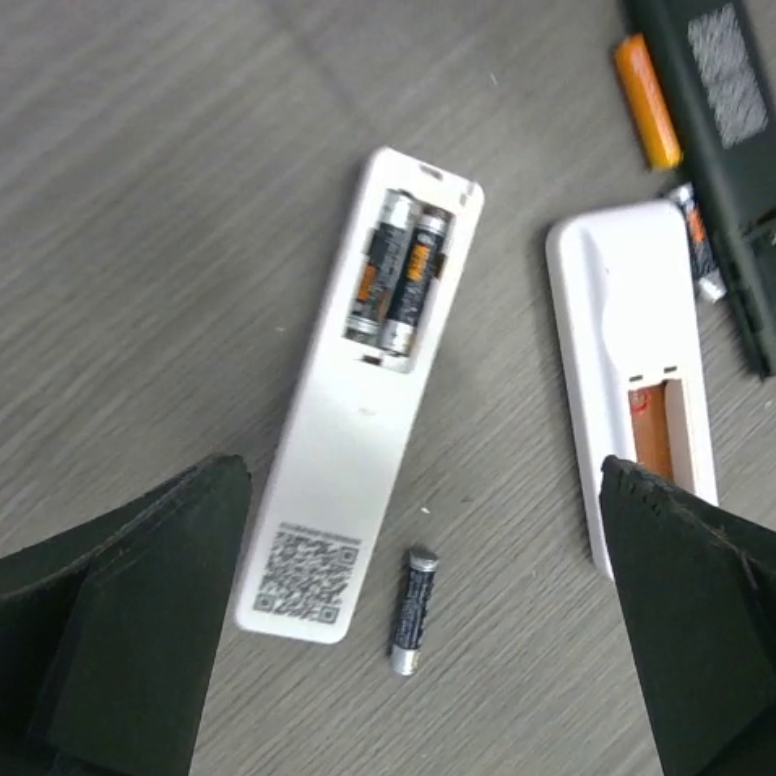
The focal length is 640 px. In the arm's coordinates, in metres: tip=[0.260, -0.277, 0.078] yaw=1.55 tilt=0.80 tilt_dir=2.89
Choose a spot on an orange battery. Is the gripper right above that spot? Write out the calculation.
Orange battery: pixel (633, 60)
Going straight down, the gripper lands at: (389, 438)
Error right in the image ≈ 0.083 m
Error up in the image ≈ 0.123 m
Image right, in the arm's axes = (cos(yaw), sin(yaw)) = (cos(1.55), sin(1.55)) = (0.021, 1.000)
Image up, in the arm's axes = (-sin(yaw), cos(yaw)) = (-1.000, 0.021)
Move = error right × image right + error up × image up = 0.083 × (0.021, 1.000) + 0.123 × (-1.000, 0.021) = (-0.121, 0.086) m
New position = tip + move = (0.260, -0.277) + (-0.121, 0.086) = (0.139, -0.191) m
Distance to move = √((-0.121)² + 0.086²) = 0.148 m
Lined up (within 0.02 m)? 0.148 ≥ 0.02, so no
